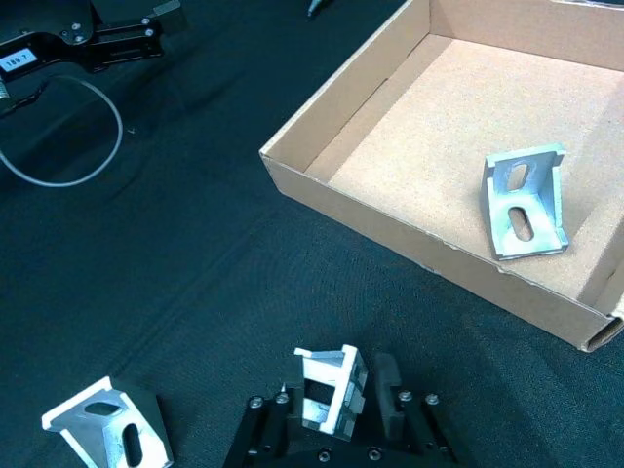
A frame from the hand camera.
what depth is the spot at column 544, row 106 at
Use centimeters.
Roughly 25.6 cm.
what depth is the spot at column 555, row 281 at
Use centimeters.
Roughly 19.3 cm.
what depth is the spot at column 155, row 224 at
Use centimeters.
Roughly 28.3 cm.
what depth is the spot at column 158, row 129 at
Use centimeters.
Roughly 34.4 cm.
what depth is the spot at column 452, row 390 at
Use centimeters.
Roughly 18.0 cm.
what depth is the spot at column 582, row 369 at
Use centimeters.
Roughly 17.2 cm.
